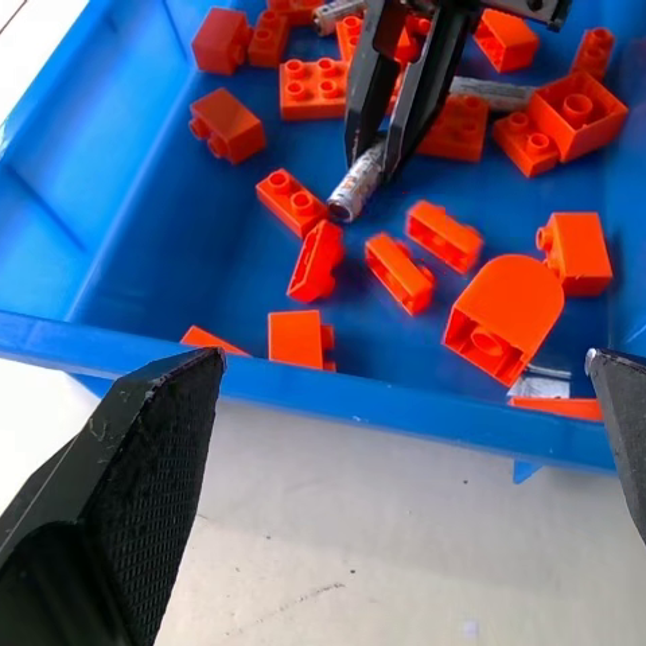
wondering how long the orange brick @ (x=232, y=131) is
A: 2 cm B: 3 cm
B
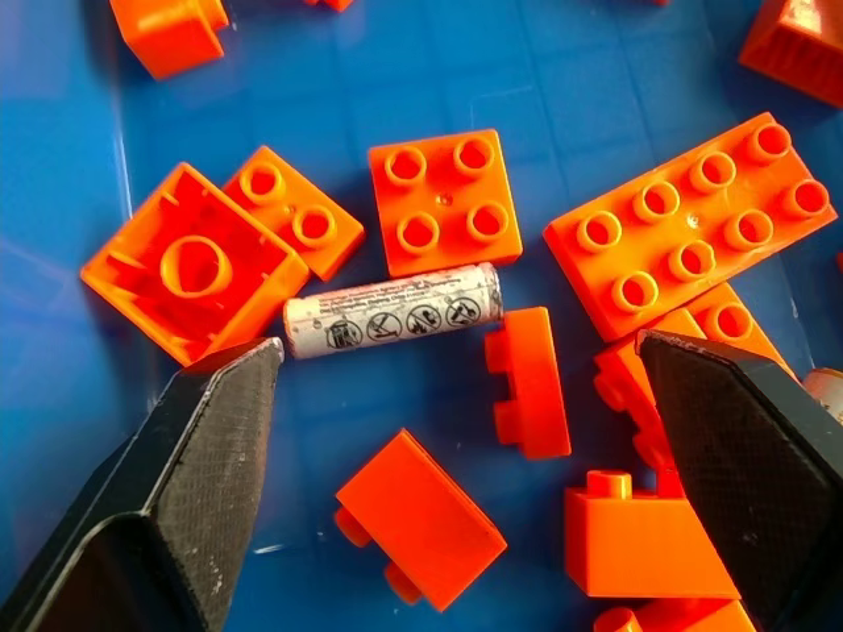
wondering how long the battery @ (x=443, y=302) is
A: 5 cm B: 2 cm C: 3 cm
A
